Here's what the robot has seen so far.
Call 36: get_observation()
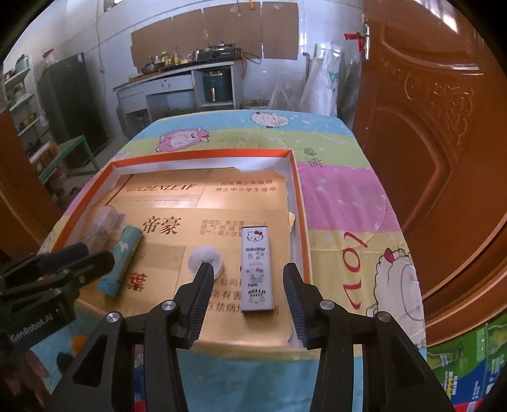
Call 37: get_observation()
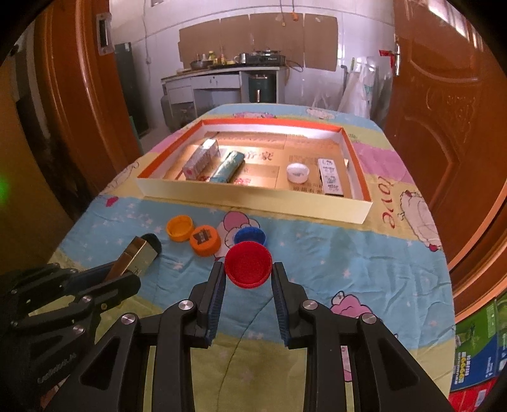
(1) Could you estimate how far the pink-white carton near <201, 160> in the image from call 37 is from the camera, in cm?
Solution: 27.9
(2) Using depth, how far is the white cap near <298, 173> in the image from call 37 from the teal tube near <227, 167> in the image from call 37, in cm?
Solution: 9.7
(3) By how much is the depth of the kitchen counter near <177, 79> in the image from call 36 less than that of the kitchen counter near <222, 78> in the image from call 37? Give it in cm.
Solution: 18.8
